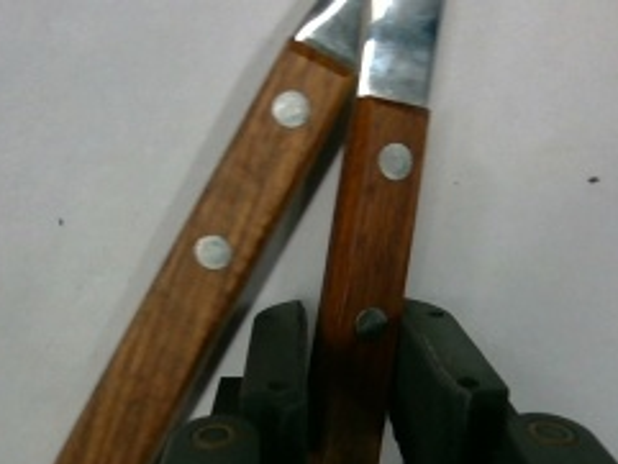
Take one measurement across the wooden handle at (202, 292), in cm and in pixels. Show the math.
Real size ≈ 1.4 cm
Endpoints: (159, 269), (231, 308)
Size in pixels = √((231 − 159)² + (308 − 269)²) = 82 px
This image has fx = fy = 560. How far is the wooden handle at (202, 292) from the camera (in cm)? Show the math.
Distance = focal length × real size / size in pixels = 560 × 1.4 / 82 = 9.6 cm
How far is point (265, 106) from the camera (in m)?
0.090
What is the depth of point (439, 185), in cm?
10.3
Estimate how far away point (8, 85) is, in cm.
10.1
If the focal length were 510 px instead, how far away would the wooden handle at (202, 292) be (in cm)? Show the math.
Distance = focal length × real size / size in pixels = 510 × 1.4 / 82 = 8.7 cm
